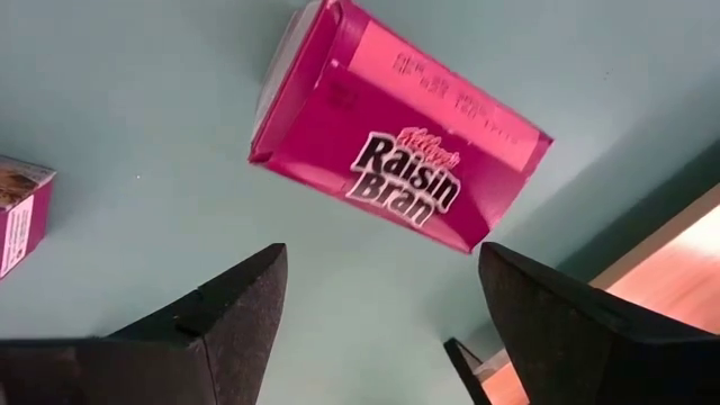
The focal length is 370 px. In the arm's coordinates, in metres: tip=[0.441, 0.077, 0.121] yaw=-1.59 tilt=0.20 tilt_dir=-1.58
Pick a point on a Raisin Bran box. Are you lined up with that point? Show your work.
Raisin Bran box: pixel (380, 131)
Spot straight below the gripper: (336, 162)
Error right in the picture ≈ -0.009 m (as if seen from straight overhead; perspective puts the point's pixel right of the landing spot)
Error up in the picture ≈ 0.042 m
Picture right, in the arm's axes = (cos(yaw), sin(yaw)) = (cos(-1.59), sin(-1.59)) = (-0.019, -1.000)
Picture up, in the arm's axes = (-sin(yaw), cos(yaw)) = (1.000, -0.019)
Move = error right × picture right + error up × picture up = -0.009 × (-0.019, -1.000) + 0.042 × (1.000, -0.019) = (0.042, 0.008) m
Target = tip + move = (0.441, 0.077) + (0.042, 0.008) = (0.483, 0.085) m
Length of the move = √(0.042² + 0.008²) = 0.043 m
Lined up (within 0.02 m)? 0.043 ≥ 0.02, so no
